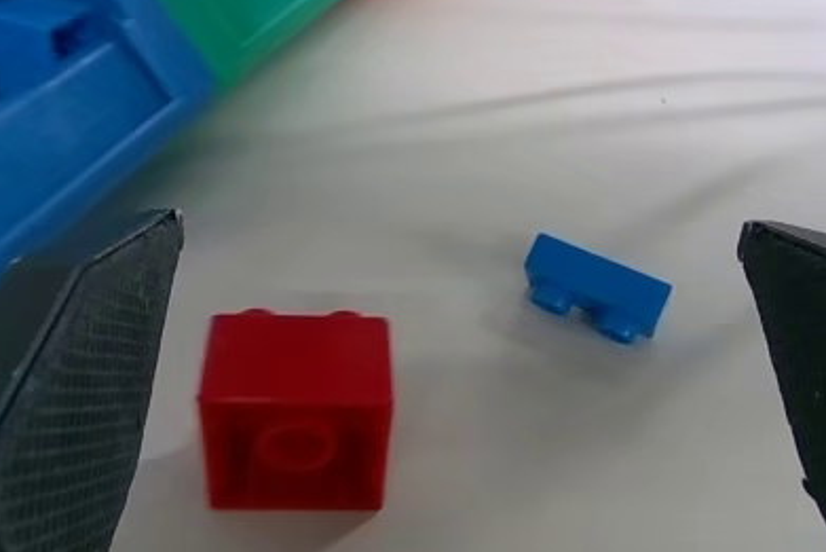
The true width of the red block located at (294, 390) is 30 millimetres.
